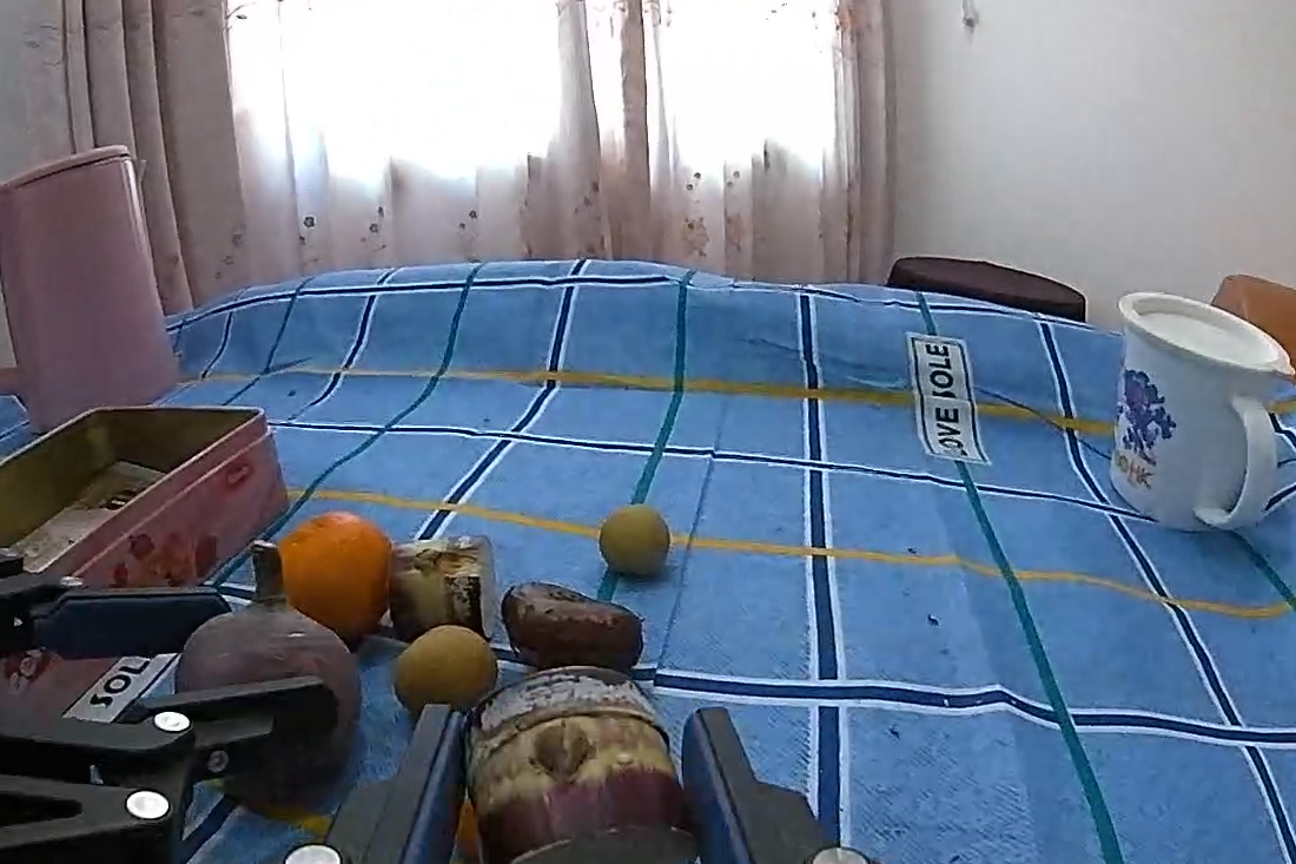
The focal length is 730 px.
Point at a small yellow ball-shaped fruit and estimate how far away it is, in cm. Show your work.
Pixel: (445, 666)
Edges: (394, 676), (495, 658)
Apparent span = √((495 − 394)² + (676 − 658)²) = 103 px
Actual span ≈ 2.9 cm
Depth = focal length × actual span ÷ apparent span = 730 × 2.9 ÷ 103 = 20.6 cm
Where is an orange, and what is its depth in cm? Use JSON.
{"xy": [335, 560], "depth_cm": 21.6}
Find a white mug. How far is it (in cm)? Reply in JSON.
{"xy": [1165, 448], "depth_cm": 25.2}
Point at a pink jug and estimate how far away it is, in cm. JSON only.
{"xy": [73, 325], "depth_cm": 44.1}
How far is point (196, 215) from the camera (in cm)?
97.6
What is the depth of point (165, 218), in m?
0.929
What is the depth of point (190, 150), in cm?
92.0
